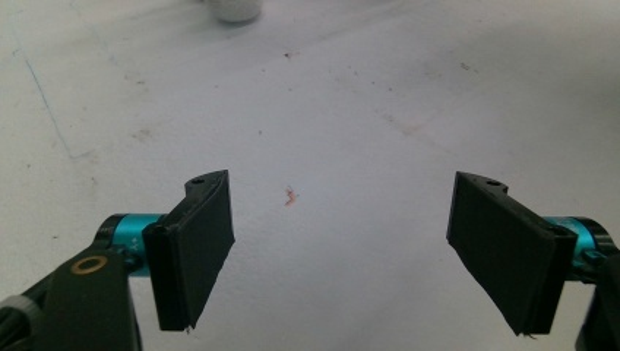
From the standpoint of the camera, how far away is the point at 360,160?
0.204 meters

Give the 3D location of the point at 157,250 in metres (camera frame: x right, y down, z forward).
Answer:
(-0.033, 0.016, 0.068)

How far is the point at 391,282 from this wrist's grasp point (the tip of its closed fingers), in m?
0.069

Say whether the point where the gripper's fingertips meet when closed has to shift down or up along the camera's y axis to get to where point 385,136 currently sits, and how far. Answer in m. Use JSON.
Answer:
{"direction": "up", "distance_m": 0.034}

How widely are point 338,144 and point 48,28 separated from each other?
292mm

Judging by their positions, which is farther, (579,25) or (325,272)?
(579,25)

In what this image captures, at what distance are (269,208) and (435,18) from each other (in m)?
0.289

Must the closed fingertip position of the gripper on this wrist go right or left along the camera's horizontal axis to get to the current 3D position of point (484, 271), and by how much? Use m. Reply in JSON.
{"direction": "right", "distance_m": 0.039}

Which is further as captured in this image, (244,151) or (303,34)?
(303,34)

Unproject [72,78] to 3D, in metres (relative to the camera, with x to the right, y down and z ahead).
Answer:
(-0.185, -0.076, 0.245)

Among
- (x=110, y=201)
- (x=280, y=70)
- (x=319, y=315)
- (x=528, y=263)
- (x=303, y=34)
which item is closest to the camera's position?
(x=528, y=263)

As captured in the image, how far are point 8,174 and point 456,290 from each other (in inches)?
10.14

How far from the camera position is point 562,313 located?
149 millimetres

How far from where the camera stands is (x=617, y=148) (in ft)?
0.722

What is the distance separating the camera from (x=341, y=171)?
0.197 m

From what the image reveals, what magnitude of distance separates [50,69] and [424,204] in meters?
0.299

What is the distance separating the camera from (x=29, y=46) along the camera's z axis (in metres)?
0.270

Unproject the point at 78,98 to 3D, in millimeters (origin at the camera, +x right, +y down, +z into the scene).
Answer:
(-169, -56, 230)

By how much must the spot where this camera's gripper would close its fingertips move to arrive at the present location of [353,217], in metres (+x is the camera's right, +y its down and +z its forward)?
(0.014, 0.016, 0.064)

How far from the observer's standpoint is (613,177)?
0.203 meters

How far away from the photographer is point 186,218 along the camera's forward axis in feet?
0.238

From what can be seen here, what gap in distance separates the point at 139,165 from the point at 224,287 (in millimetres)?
97

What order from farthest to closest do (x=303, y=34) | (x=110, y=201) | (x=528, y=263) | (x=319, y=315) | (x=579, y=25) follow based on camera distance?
(x=579, y=25)
(x=303, y=34)
(x=110, y=201)
(x=319, y=315)
(x=528, y=263)

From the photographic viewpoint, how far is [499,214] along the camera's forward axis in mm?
82

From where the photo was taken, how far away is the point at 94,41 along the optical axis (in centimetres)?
27.8

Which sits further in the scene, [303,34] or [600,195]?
[303,34]

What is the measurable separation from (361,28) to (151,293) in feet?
0.945
